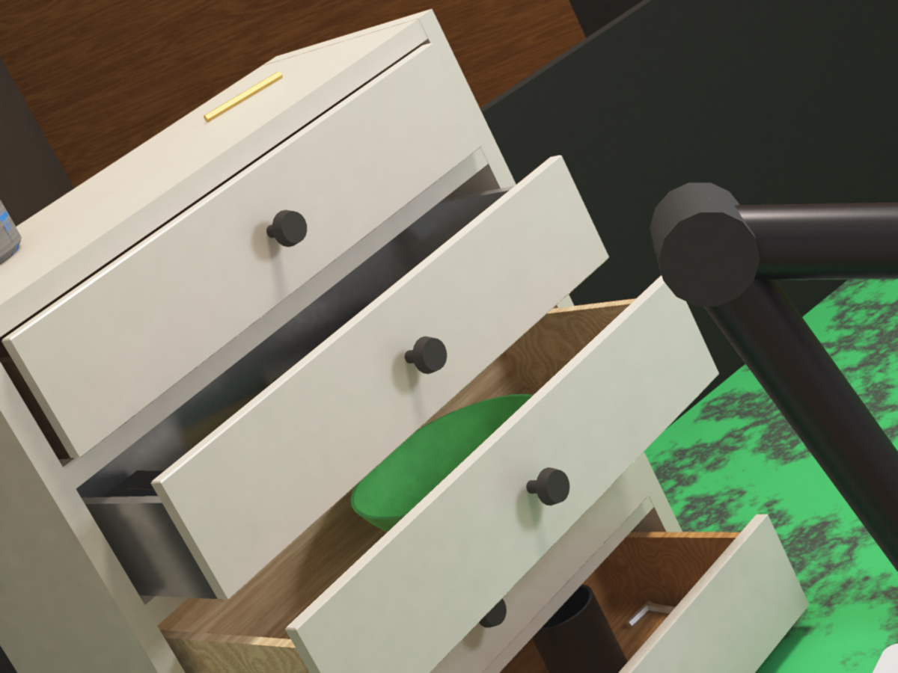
How far does the camera sit from the mug @ column 579, row 638? Use feet. A rough figure will do. Leave out the unit.
5
Let me know the depth of the spot at column 304, row 403. Use feet. A rough figure will do. Leave out the unit.
4
Find the depth of the spot at column 716, row 530. Use feet. A rough figure will do. Leave out the unit.
6
What's the distance to the spot at column 875, row 659 from the camera position? Use feet. A rough figure will do. Leave out the unit.
5
What's the z-distance of the spot at column 31, row 659 from the camera? Use feet. A rough figure will do. Leave out the unit.
5
closer to camera: the spot at column 848, row 491 or the spot at column 554, row 459?
spot at column 848, row 491
What's the depth of the spot at column 837, row 597 in this frame? Use feet. A rough figure will do. Leave out the unit.
5
Can you estimate how far the spot at column 837, row 597 is from the spot at column 848, row 491? Use feet. A rough figure will do. Leave out the unit.
2
